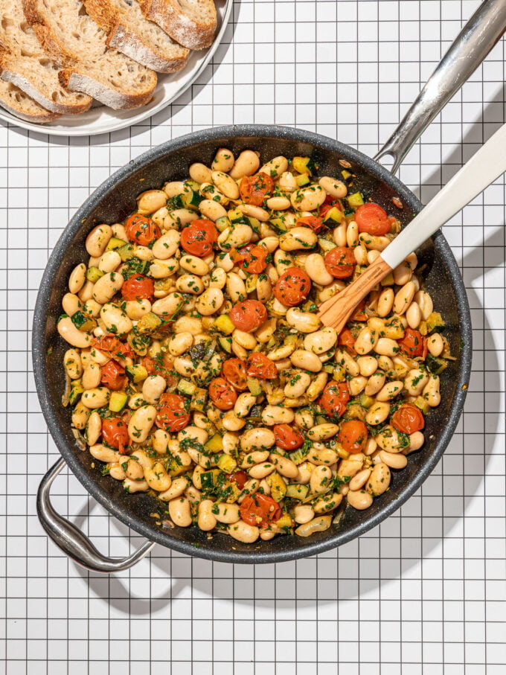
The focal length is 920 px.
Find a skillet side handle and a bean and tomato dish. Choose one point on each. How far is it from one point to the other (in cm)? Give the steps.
Skillet side handle: at (76, 536), depth ≈ 63.4 cm
Bean and tomato dish: at (248, 350), depth ≈ 62.2 cm
Difference across the image ≈ 17.5 cm
Depth difference = 63.4 - 62.2 = 1.2 cm
Distance = sqrt(difference across the image^2 + depth difference^2) = sqrt(17.5^2 + 1.2^2) = 17.5 cm
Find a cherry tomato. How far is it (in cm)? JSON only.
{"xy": [260, 510], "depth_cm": 62.3}
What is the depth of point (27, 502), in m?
0.700
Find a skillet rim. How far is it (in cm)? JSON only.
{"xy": [41, 338], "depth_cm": 61.0}
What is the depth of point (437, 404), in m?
0.629
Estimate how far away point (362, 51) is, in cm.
67.9
